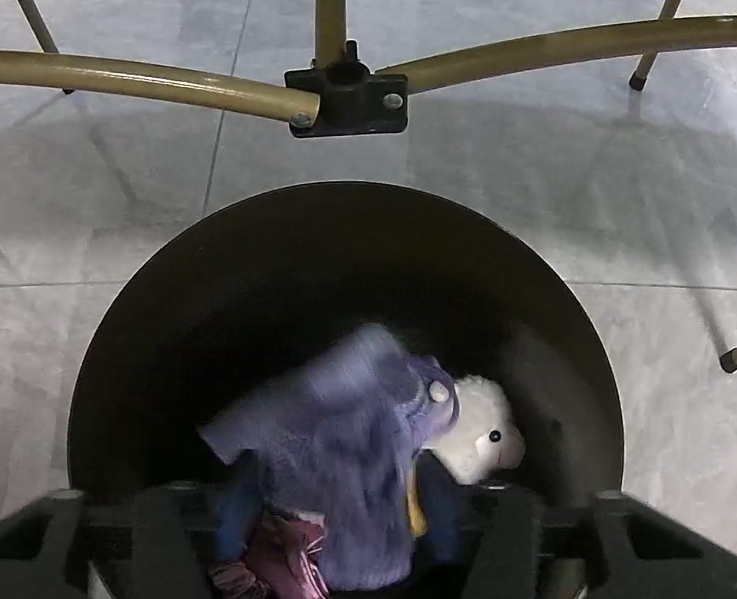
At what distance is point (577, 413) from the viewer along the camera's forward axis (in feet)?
0.73

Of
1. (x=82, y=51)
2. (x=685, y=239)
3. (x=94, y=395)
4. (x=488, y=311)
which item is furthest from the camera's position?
(x=82, y=51)

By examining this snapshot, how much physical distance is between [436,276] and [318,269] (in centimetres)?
5.8

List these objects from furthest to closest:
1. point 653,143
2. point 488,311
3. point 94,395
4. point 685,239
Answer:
point 653,143 → point 685,239 → point 488,311 → point 94,395

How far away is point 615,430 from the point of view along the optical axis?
18.8 centimetres

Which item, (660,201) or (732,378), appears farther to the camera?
(660,201)

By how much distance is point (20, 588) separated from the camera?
56 millimetres

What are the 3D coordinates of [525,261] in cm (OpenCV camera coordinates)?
(6.7, -1.7, 22.3)

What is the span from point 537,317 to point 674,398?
35.0 cm

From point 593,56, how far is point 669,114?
0.61 metres

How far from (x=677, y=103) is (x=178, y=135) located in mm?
703

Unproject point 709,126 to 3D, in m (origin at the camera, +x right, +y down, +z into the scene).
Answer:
(0.510, -0.263, 0.656)

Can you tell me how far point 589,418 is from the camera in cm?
21.2

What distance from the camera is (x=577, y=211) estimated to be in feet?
1.87

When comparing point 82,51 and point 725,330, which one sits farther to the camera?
point 82,51

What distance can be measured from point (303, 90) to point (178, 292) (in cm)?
10.4

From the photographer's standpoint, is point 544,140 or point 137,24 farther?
point 137,24

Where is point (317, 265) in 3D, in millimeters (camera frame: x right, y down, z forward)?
(-25, -17, 261)

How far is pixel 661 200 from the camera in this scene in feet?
1.92

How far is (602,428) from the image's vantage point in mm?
200

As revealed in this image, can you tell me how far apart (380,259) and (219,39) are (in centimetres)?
60.3

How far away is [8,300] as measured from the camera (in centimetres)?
51.0

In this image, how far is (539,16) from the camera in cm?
74.0
